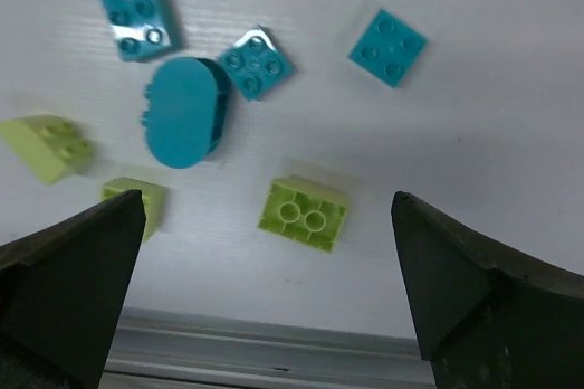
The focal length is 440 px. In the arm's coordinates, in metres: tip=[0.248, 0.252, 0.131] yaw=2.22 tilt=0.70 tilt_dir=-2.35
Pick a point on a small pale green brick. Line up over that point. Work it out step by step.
Small pale green brick: pixel (153, 192)
Where the gripper would land: (300, 142)
Offset right in the picture ≈ -0.091 m
Offset up in the picture ≈ -0.032 m
Picture right, in the arm's axes = (cos(yaw), sin(yaw)) = (cos(2.22), sin(2.22)) = (-0.605, 0.797)
Picture up, in the arm's axes = (-sin(yaw), cos(yaw)) = (-0.797, -0.605)
Move = offset right × picture right + offset up × picture up = -0.091 × (-0.605, 0.797) + (-0.032) × (-0.797, -0.605) = (0.081, -0.053) m
Target = tip + move = (0.248, 0.252) + (0.081, -0.053) = (0.329, 0.199) m
Length of the move = √(0.081² + (-0.053)²) = 0.097 m
Lined up before the move (within 0.02 m)? 0.097 ≥ 0.02, so no
